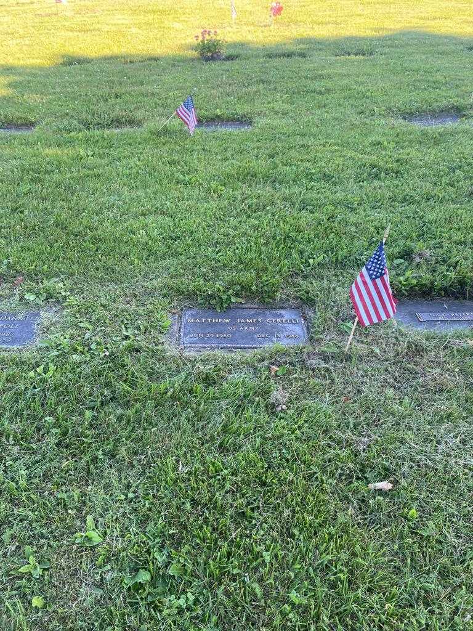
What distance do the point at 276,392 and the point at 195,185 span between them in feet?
9.96

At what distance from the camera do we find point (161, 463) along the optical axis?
7.82ft

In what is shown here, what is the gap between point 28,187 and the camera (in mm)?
4832

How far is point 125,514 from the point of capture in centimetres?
219

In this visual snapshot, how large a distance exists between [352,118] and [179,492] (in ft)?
21.2

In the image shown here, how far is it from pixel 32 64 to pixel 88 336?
9.78 meters

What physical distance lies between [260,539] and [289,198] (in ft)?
11.8

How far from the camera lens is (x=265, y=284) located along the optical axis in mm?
3576

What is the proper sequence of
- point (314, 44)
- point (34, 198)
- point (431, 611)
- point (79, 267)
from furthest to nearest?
point (314, 44), point (34, 198), point (79, 267), point (431, 611)

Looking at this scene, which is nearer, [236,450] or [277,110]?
[236,450]

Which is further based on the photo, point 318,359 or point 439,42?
point 439,42

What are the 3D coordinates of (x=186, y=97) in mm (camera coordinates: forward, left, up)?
(7703, 896, 3896)

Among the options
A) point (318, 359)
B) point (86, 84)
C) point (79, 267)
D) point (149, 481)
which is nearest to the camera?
point (149, 481)

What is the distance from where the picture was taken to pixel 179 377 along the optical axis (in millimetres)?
2842

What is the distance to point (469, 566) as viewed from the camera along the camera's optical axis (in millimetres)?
2049

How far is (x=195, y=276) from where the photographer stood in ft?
12.0

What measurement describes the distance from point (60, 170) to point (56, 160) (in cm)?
30

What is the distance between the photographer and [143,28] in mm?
13914

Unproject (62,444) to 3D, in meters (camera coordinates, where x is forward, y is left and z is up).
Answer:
(2.48, 1.00, -0.74)

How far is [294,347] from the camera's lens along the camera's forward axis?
3.08m

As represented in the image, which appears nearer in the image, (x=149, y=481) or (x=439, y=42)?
(x=149, y=481)

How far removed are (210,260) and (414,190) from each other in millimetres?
2682

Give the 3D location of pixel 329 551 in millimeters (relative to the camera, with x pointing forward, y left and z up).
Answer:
(2062, -446, -1129)
